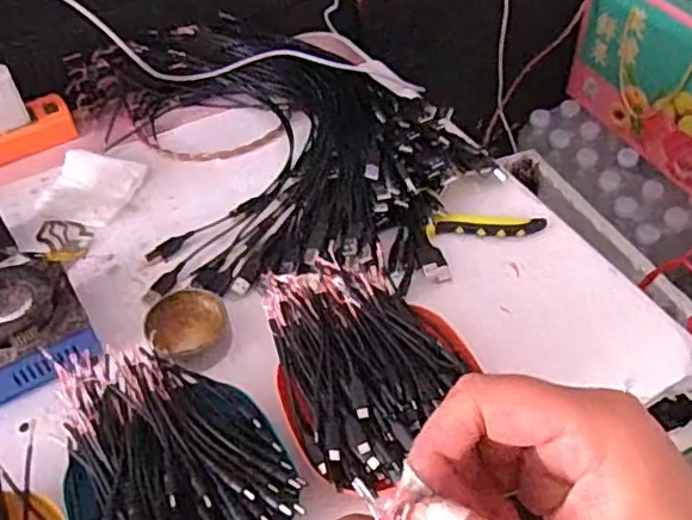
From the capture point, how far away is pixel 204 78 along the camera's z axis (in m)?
0.76

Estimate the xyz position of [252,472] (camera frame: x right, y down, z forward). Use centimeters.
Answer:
(-5.8, 13.2, 43.8)

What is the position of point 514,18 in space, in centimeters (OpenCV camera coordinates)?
(25.1, -35.9, 104.9)

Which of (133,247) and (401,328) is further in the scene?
(133,247)

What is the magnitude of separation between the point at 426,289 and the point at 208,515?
0.25 m

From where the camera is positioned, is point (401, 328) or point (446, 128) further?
point (446, 128)

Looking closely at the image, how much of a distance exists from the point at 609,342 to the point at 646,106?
63.5 centimetres

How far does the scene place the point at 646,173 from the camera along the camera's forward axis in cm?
106.8

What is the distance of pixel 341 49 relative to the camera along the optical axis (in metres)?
0.81

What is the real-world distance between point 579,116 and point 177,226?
2.528 feet

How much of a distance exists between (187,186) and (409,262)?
0.790 feet

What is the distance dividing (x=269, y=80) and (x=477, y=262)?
1.050 feet

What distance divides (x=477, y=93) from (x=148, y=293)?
0.67m

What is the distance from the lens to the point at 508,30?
3.406 feet

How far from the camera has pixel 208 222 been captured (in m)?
0.65

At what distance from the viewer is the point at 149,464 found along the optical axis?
1.453 feet

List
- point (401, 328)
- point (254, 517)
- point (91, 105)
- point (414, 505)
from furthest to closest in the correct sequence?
point (91, 105) → point (401, 328) → point (254, 517) → point (414, 505)

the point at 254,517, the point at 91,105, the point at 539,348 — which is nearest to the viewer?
the point at 254,517

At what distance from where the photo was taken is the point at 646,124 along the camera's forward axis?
1.05 metres

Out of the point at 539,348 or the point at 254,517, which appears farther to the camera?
the point at 539,348

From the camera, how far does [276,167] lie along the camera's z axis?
685mm

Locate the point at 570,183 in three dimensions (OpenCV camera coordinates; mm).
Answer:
(350, -120, 1097)

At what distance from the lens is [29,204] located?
68.1 cm
